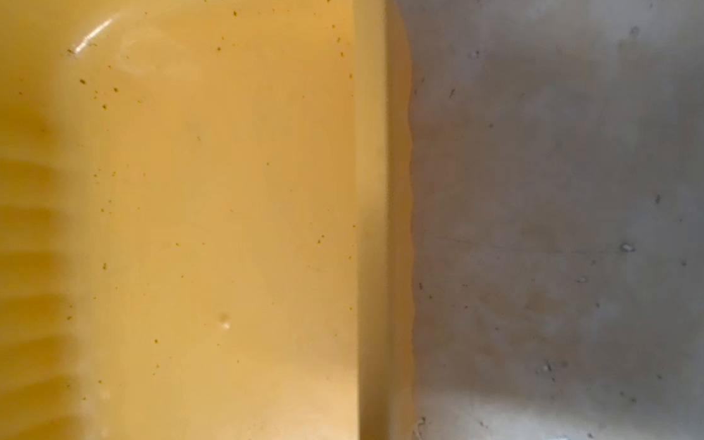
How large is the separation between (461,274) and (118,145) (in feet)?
0.448

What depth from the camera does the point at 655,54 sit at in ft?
0.386

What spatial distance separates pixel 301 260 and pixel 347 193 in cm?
2.7

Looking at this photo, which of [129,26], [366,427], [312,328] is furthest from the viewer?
[129,26]

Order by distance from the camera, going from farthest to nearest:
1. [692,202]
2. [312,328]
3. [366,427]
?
[312,328] > [692,202] > [366,427]

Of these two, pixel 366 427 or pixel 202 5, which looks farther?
pixel 202 5

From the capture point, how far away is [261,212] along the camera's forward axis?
154mm

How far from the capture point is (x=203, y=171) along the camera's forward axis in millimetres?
161

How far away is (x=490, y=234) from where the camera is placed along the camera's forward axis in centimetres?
12.9

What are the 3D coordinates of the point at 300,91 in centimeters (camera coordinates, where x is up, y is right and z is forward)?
(3.9, -1.6, 15.0)

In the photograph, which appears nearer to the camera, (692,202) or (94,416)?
(692,202)

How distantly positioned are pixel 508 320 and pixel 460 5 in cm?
9.1

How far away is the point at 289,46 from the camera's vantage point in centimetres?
15.0

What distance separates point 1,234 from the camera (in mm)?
158

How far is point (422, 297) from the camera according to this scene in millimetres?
135

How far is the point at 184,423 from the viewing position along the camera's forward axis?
0.163 m

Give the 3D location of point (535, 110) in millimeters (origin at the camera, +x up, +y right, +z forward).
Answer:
(30, 55, 127)

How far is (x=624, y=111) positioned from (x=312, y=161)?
0.311ft

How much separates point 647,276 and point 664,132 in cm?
3.8

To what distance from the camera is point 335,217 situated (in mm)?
144

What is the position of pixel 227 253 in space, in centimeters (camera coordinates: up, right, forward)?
(-1.2, -4.4, 15.7)

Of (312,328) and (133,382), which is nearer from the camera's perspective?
(312,328)
